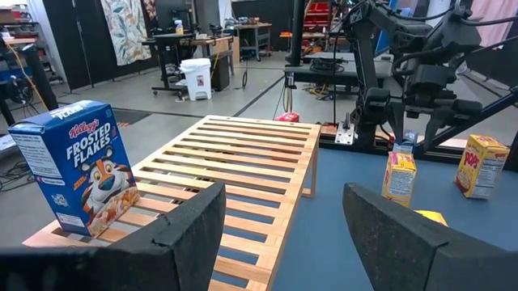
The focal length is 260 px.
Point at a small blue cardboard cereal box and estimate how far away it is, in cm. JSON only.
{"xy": [67, 138], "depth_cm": 23.0}
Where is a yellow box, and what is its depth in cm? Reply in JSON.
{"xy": [401, 170], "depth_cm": 45.4}
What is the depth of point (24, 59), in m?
2.971
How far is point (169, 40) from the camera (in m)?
4.013
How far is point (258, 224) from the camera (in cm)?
27.9
